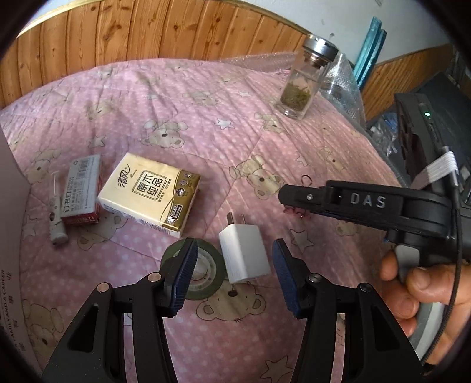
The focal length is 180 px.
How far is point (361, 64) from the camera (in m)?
0.542
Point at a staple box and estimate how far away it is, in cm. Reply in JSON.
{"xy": [81, 189], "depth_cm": 11.6}
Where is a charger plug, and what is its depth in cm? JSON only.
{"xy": [244, 253], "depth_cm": 12.2}
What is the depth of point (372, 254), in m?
0.189
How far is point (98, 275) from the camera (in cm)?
9.9
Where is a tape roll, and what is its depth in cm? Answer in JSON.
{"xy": [202, 280], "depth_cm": 12.5}
